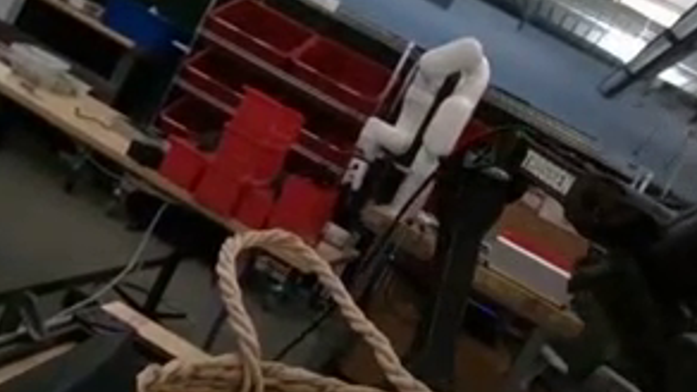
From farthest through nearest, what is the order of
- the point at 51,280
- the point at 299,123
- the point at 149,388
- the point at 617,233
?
1. the point at 51,280
2. the point at 299,123
3. the point at 617,233
4. the point at 149,388

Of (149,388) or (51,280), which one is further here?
(51,280)

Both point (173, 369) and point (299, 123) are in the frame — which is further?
point (299, 123)

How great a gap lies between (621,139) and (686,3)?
973 mm

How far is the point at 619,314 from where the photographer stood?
0.60m

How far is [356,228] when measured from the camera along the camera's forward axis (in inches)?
102.15

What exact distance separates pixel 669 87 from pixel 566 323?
3.04m

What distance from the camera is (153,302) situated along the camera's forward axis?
3030 millimetres

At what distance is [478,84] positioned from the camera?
2422mm

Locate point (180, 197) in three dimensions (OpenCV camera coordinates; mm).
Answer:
(-498, 6, 2292)

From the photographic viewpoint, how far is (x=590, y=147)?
15.909ft

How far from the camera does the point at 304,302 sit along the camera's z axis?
141.67 inches

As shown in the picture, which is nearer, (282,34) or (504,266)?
(504,266)

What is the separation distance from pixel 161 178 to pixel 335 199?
567mm

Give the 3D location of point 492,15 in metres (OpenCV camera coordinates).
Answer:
(0.906, -1.124, 4.924)

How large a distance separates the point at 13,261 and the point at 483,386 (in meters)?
1.96

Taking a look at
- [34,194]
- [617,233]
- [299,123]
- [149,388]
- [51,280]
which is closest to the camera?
[149,388]

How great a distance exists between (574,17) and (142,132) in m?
3.02

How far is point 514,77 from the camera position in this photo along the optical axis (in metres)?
4.89

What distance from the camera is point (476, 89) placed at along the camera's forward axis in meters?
2.41

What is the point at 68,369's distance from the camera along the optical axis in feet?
0.29

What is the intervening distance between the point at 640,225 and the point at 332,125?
10.112 feet

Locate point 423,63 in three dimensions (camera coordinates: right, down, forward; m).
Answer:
(0.230, -0.402, 2.393)
